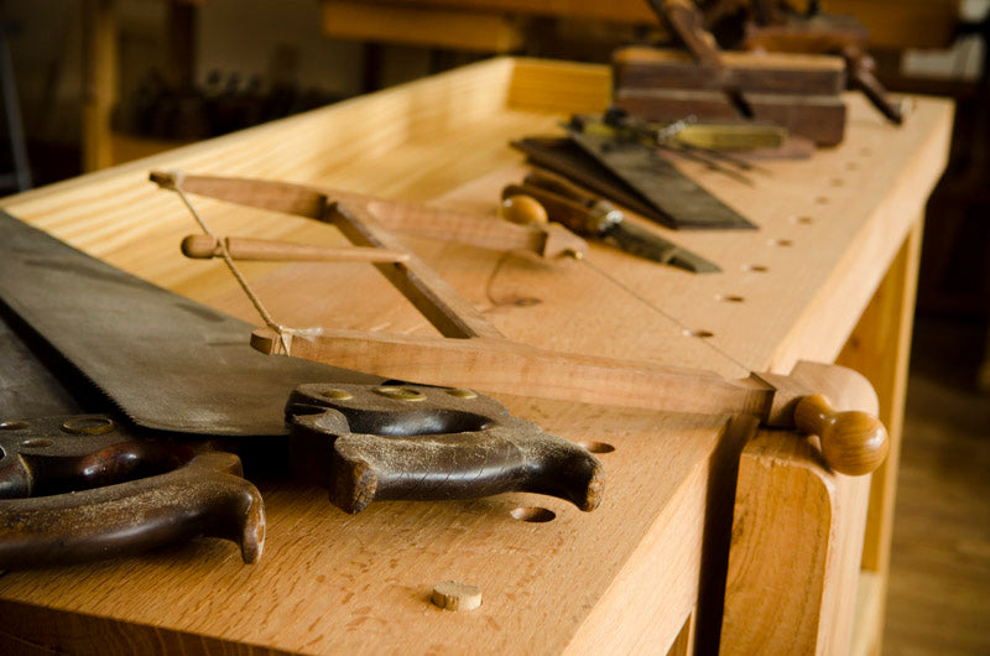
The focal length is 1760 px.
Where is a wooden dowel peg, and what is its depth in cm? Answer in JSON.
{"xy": [284, 250], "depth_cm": 88.2}
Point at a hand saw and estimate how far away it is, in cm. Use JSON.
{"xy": [548, 368], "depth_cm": 82.9}
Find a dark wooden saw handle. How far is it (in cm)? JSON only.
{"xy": [430, 448], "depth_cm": 74.2}
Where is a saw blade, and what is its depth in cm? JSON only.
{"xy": [661, 185], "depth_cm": 135.8}
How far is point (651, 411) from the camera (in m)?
0.90
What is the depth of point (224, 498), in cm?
70.5
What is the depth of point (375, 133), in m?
1.59
